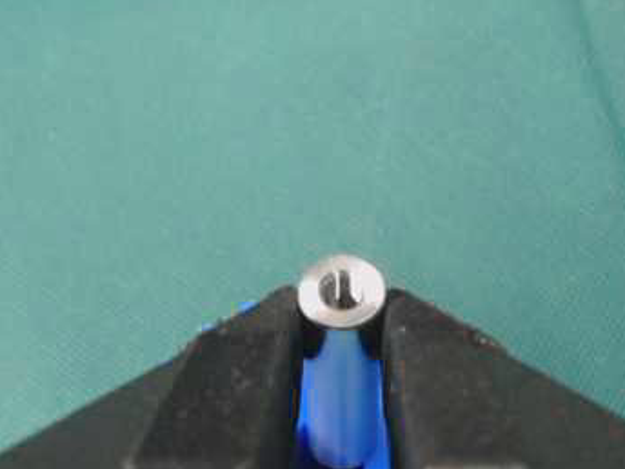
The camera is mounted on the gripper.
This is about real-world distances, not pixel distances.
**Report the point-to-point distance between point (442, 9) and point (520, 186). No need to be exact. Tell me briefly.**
Roughly 55 millimeters.

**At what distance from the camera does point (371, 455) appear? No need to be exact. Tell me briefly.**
About 194 millimeters from the camera.

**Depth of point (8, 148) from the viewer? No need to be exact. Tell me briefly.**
Its depth is about 287 millimeters.

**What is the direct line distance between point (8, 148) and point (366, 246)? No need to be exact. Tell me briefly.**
It's about 90 millimeters.

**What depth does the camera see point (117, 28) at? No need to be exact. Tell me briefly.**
About 304 millimeters from the camera.

